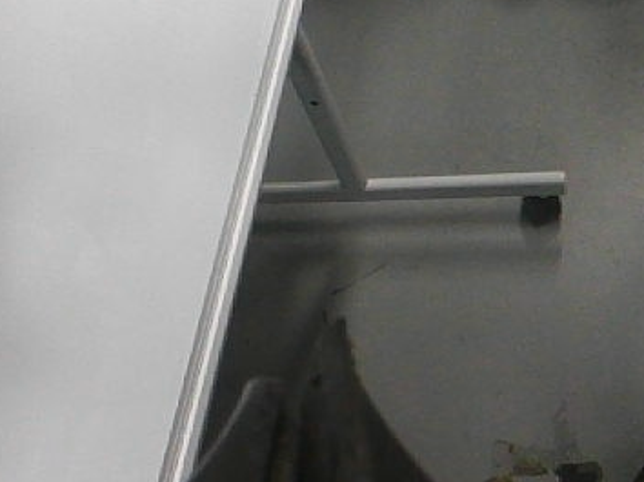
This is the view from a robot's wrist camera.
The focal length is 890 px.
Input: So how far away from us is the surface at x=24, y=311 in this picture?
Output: 0.43 metres
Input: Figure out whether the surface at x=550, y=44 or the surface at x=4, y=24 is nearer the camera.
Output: the surface at x=4, y=24
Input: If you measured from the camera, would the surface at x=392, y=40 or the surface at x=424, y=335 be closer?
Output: the surface at x=424, y=335
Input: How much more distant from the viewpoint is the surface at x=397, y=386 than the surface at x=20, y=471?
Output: 0.82 metres
